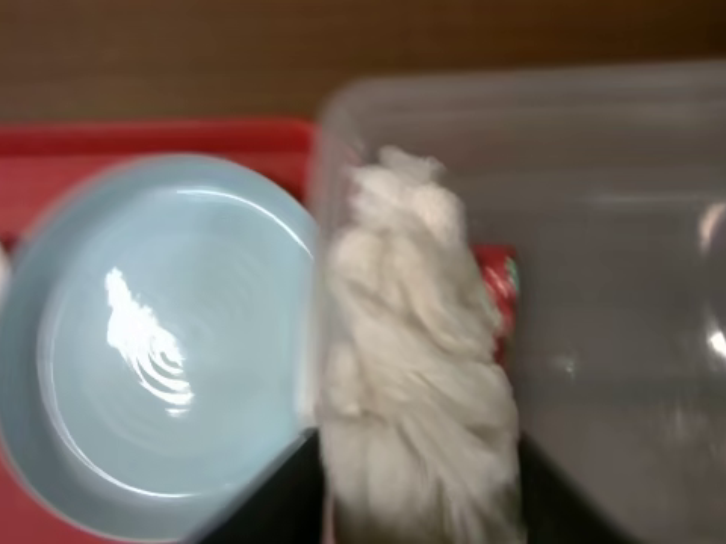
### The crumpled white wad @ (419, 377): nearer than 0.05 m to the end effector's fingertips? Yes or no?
Yes.

